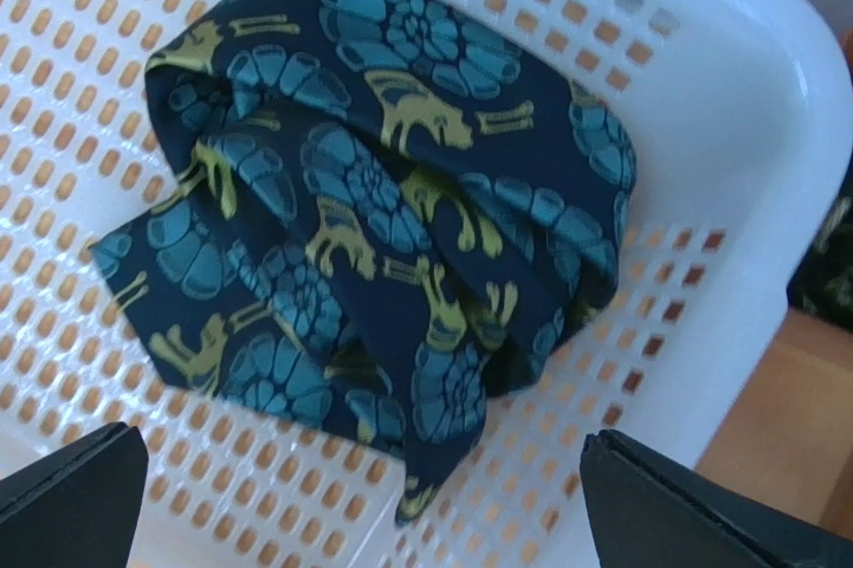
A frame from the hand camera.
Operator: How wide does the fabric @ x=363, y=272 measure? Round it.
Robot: Close to 15 centimetres.
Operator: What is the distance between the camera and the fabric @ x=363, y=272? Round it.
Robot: Roughly 20 centimetres.
